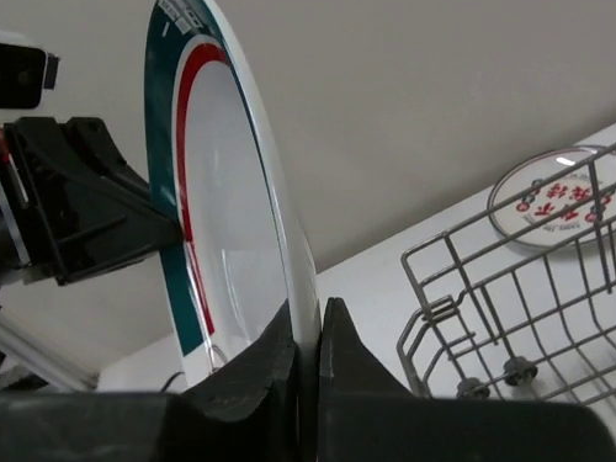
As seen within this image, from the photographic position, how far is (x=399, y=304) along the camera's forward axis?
655 mm

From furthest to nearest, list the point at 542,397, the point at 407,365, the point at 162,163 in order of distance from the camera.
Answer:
the point at 542,397 → the point at 407,365 → the point at 162,163

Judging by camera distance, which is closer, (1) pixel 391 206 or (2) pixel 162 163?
(2) pixel 162 163

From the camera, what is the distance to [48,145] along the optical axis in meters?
0.294

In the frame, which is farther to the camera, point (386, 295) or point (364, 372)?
point (386, 295)

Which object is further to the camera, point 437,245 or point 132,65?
point 437,245

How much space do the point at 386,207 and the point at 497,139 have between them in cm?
19.6

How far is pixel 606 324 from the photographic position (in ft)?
1.605

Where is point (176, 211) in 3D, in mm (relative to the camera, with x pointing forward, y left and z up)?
(269, 71, 11)

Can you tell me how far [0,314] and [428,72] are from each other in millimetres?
757

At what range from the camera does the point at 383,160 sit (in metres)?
0.718

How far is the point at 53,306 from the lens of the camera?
0.796 metres

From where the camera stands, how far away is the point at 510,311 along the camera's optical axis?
559mm

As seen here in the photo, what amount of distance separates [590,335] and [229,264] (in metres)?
0.414

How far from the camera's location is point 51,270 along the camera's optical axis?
0.297 m

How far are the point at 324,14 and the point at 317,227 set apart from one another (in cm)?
31.2

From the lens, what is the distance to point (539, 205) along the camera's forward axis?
0.651 metres

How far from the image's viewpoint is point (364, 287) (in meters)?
0.717

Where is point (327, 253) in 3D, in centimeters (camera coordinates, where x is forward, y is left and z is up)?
(80.0, -3.2, -3.7)

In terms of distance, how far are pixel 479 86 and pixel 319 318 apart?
2.110 feet

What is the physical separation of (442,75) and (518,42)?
0.109 metres

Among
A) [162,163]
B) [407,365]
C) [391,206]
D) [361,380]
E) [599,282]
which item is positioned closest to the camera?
[361,380]

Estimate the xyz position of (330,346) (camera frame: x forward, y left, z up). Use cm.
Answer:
(9.8, -0.5, -2.4)
